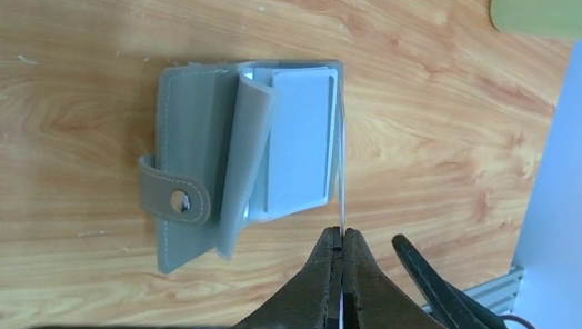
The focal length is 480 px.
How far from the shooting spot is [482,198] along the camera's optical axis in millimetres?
561

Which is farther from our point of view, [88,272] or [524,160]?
[524,160]

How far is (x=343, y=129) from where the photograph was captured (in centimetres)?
35.2

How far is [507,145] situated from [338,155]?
31.8 centimetres

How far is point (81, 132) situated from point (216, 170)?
6.5cm

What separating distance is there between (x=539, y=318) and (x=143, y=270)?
66.6 centimetres

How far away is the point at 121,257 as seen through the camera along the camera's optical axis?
0.267 meters

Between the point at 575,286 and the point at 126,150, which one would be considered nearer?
the point at 126,150

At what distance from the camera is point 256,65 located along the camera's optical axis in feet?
0.934

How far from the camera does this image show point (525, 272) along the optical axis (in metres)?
0.722

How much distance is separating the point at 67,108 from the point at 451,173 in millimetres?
377

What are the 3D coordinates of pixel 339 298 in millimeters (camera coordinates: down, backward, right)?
(25, -90, 9)

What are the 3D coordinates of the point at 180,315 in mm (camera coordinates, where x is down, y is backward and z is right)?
(93, -303, -68)

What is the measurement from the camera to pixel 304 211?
1.167 feet

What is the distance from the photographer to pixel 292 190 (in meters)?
0.317

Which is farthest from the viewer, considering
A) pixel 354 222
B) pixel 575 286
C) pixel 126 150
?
pixel 575 286

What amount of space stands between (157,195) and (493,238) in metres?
0.521

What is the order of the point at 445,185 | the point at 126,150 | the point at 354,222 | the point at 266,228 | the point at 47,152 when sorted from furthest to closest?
the point at 445,185 > the point at 354,222 > the point at 266,228 > the point at 126,150 > the point at 47,152

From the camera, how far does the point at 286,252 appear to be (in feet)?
1.159

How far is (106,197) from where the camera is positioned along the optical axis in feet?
0.831

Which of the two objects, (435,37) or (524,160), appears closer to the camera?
(435,37)

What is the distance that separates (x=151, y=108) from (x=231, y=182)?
0.056 m

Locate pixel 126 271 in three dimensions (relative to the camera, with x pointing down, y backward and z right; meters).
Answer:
(0.059, -0.271, -0.089)
